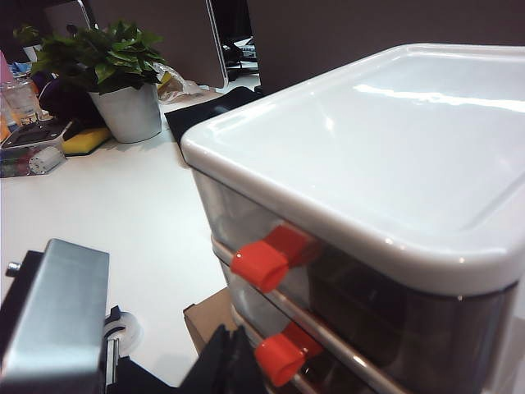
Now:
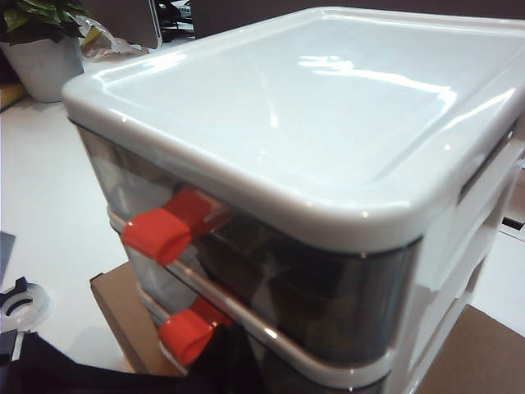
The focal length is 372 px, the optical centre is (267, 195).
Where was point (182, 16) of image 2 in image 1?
[245, 56]
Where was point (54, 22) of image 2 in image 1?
[136, 72]
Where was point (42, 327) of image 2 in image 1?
[134, 353]
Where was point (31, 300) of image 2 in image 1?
[124, 327]
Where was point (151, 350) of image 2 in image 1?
hidden
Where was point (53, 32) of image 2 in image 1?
[135, 80]
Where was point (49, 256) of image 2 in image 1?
[138, 285]
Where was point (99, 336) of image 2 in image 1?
[186, 364]
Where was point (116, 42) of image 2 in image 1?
[186, 84]
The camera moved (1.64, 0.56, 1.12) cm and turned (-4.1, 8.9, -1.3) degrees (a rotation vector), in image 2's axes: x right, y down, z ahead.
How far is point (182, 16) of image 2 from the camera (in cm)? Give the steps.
In image 1: (245, 56)
Lens distortion: small
Corrected for the turn = (245, 56) rotated by (4.1, -8.9, 1.3) degrees = (188, 20)
Shift in x = 188 - 182 = 6 px, too small to triangulate
Depth ≈ 144.5 cm
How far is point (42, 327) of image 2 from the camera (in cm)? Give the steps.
In image 1: (134, 353)
Lens distortion: small
Corrected for the turn = (134, 353) rotated by (4.1, -8.9, 1.3) degrees = (66, 329)
Shift in x = 66 - 42 = 24 px
Pixels from centre = 66 - 267 = -201 px
Depth = (focal length · move right - pixels from centre · move ahead) / shift = (372 · 1.64 - (-201) · 1.12) / 24 = (610.08 - (-225.12)) / 24 = 835.2 / 24 = 34.8 cm
